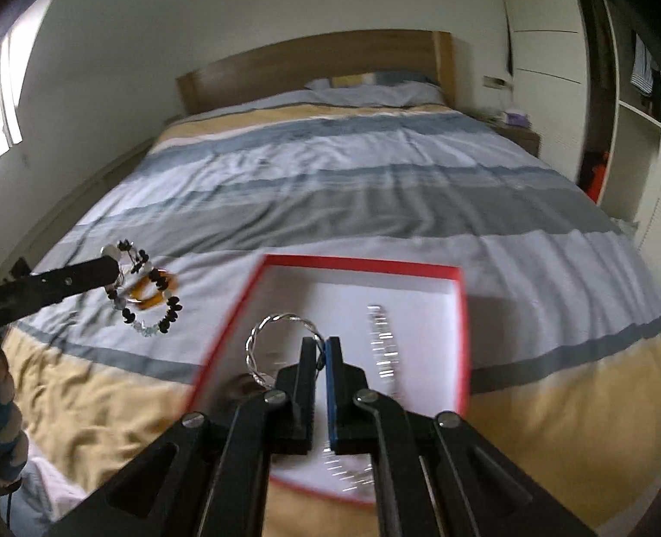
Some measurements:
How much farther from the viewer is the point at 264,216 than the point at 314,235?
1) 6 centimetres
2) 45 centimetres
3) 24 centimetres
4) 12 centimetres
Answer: 1
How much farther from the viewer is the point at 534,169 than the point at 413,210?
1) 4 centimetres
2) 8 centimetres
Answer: 2
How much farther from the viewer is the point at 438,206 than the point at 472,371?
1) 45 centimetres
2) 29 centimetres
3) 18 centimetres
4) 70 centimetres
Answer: 3
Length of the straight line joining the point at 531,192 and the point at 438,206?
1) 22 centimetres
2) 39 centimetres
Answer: 1
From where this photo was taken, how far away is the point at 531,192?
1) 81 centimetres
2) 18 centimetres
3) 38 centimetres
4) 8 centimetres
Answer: 3
